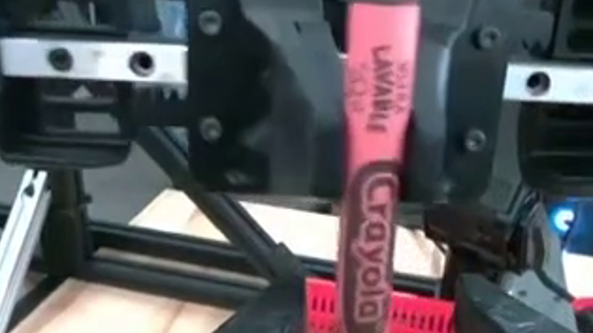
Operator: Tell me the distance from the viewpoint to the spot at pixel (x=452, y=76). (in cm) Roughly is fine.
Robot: Depth: 14 cm.
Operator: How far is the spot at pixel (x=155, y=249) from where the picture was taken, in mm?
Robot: Approximately 593 mm.
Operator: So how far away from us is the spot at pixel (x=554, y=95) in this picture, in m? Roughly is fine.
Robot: Roughly 0.16 m.
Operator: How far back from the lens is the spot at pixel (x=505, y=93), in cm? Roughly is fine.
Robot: About 16 cm.
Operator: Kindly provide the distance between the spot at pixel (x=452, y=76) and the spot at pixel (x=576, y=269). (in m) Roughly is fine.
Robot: ~0.54 m
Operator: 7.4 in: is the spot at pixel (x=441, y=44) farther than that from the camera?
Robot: nope
